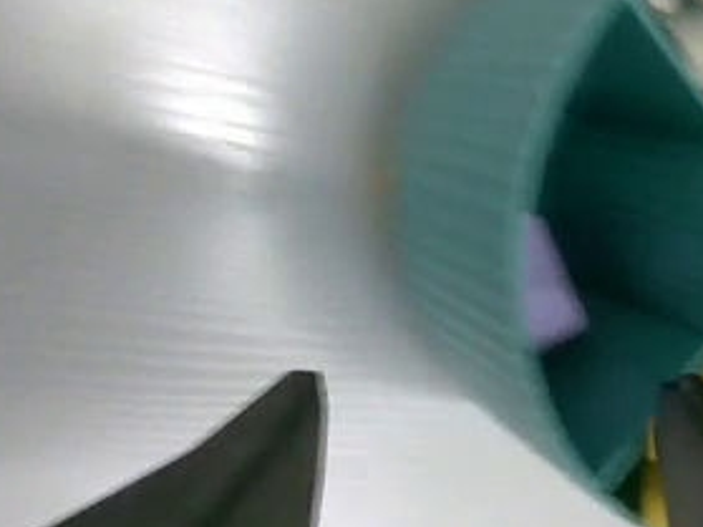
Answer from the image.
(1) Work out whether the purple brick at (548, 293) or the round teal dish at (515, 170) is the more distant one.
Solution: the purple brick
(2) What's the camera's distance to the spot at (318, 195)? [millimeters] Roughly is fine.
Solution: about 270mm
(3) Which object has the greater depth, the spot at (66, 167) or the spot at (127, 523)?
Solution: the spot at (66, 167)
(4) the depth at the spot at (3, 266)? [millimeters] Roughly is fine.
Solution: about 249mm
